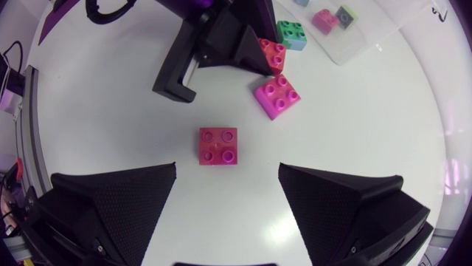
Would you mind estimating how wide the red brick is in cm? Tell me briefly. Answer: 3.2 centimetres
